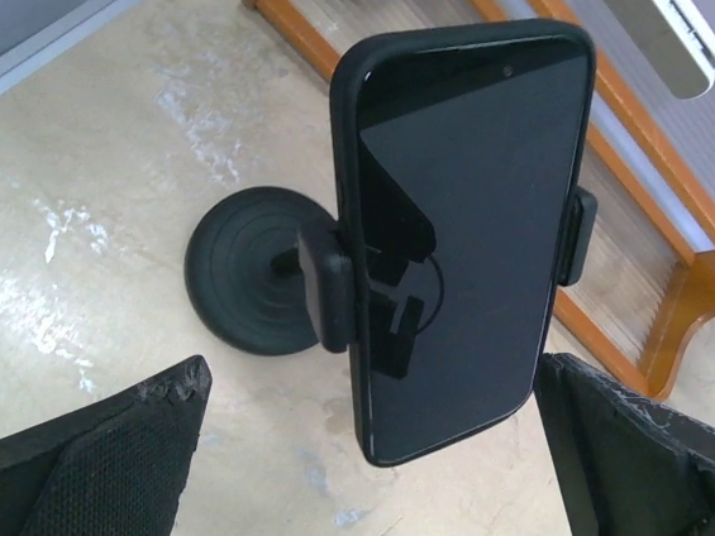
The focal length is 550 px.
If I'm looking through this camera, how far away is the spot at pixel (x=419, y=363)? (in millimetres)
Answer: It's about 176 mm away.
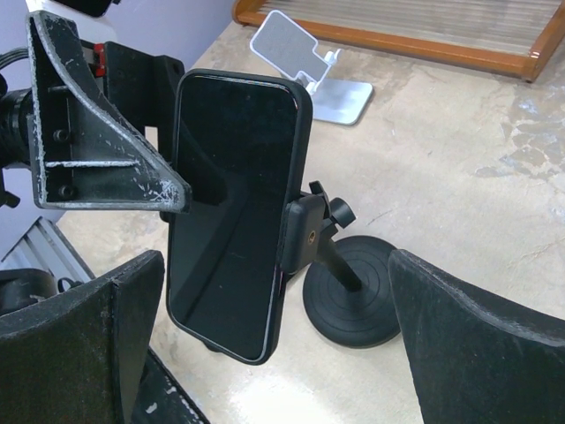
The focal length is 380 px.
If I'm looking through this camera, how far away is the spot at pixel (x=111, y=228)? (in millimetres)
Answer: It's about 582 mm away.
